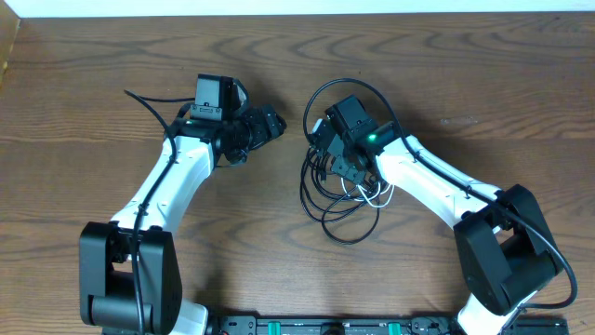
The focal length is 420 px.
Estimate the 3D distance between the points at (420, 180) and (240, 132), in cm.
32.8
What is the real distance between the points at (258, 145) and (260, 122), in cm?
4.3
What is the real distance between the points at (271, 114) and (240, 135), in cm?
7.5
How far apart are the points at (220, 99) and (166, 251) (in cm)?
30.6
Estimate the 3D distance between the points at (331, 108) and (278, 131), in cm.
11.3
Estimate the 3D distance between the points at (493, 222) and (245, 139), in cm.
42.3
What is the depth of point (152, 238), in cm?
43.5
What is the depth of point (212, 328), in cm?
69.8
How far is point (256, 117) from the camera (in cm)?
76.1
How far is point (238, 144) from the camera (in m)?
0.736
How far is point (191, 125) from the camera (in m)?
0.614
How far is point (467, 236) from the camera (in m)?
0.446
